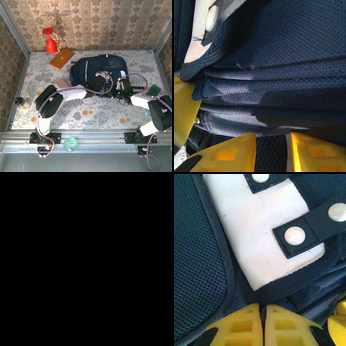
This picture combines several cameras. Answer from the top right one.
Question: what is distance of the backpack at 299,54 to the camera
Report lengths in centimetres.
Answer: 6.0

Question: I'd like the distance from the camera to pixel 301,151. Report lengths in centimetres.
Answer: 6.5

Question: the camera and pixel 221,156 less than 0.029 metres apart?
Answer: no

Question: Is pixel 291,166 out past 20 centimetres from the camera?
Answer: no

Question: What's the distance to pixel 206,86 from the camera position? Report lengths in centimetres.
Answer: 9.7

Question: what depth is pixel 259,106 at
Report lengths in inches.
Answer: 3.2

